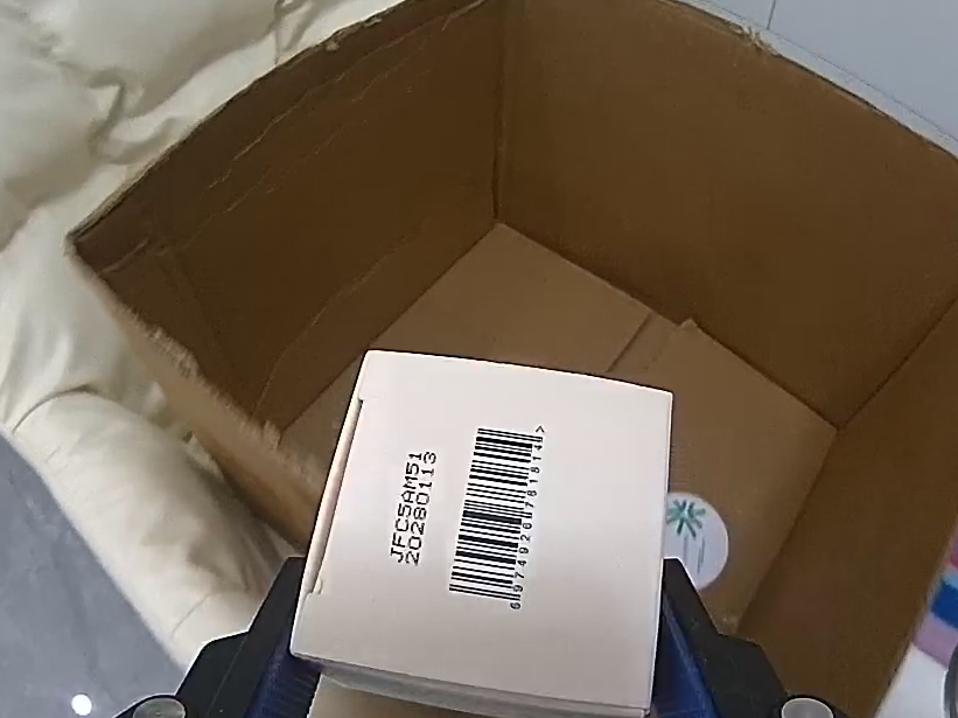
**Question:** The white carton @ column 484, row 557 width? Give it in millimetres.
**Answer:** About 50 mm.

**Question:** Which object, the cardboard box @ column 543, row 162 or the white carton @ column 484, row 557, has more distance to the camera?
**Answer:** The cardboard box is the farther one.

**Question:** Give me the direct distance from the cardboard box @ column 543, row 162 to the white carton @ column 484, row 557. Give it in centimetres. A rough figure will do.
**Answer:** Roughly 38 cm in a straight line.

